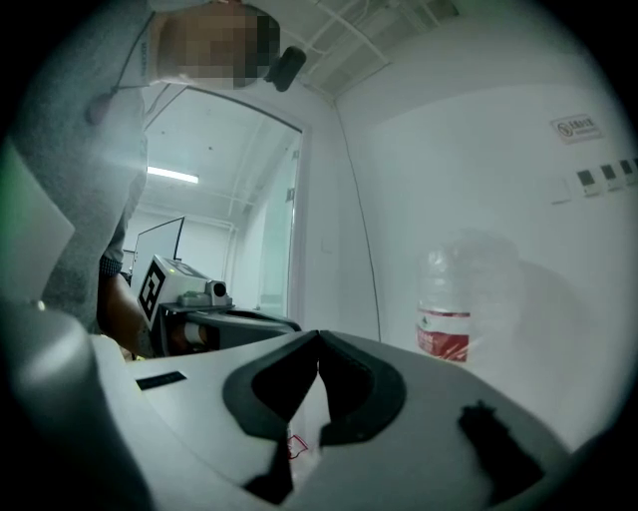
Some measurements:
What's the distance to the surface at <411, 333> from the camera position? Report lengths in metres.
About 0.466 m
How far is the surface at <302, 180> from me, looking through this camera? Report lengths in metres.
About 0.813 m
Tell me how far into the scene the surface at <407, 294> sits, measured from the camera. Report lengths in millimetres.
About 511 mm
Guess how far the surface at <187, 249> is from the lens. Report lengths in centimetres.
About 320.9 cm
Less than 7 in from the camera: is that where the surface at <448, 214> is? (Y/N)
N
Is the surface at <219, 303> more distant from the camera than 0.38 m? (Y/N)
N
